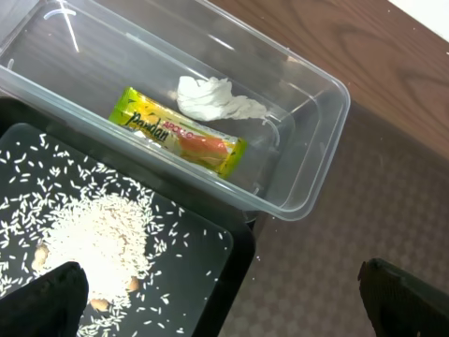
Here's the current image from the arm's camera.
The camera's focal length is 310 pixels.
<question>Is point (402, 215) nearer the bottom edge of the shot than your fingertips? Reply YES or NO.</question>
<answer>NO</answer>
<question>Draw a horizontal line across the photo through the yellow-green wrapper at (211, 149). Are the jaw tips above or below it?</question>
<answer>below</answer>
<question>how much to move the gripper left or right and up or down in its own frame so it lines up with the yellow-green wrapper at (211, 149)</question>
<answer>0.4 inches to the left, 1.8 inches down</answer>
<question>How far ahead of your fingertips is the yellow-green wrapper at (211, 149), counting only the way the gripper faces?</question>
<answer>about 8.5 inches</answer>
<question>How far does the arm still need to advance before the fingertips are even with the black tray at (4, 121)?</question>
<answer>about 7.8 inches</answer>
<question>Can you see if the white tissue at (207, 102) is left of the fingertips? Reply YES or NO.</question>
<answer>YES</answer>
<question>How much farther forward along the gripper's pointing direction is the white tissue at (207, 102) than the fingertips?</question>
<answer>about 9.1 inches</answer>
